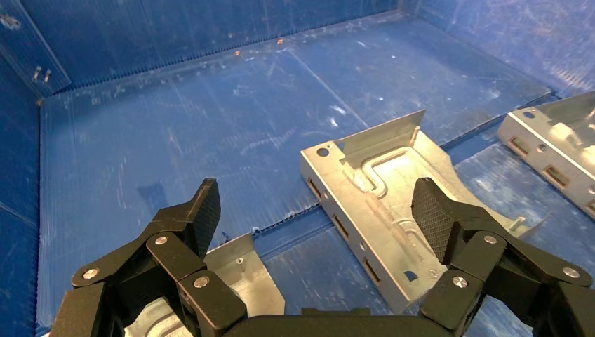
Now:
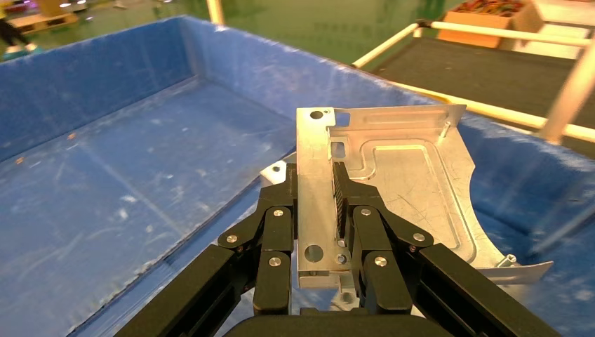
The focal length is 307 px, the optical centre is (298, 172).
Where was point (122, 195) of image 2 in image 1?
[331, 104]
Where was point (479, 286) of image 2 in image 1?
on the gripper
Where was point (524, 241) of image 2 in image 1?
out of view
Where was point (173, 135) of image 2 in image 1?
[381, 60]
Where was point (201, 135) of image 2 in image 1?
[412, 66]
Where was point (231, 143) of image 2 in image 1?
[448, 81]
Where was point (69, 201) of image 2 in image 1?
[281, 97]
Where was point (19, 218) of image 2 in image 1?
[238, 101]
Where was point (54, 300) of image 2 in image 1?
[272, 182]
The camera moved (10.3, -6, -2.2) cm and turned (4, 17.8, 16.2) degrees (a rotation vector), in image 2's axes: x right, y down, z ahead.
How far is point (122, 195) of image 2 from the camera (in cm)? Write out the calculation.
In image 1: (331, 104)
Lens distortion: small
Without the rotation = (331, 104) rotated by (-4, -17.8, -16.2) degrees = (218, 132)
Shift in x = 218 − 122 = 96 px
Pixels from centre = 218 − 298 = -80 px
Depth = (focal length × move right − pixels from centre × move ahead) / shift = (307 × 10.3 − (-80) × (-2.2)) / 96 = (3162.1 − 176) / 96 = 2986.1 / 96 = 31.1 cm
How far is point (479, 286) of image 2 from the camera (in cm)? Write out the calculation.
In image 1: it moves with the camera, so can't triangulate
Depth by eye ≈ 8.5 cm
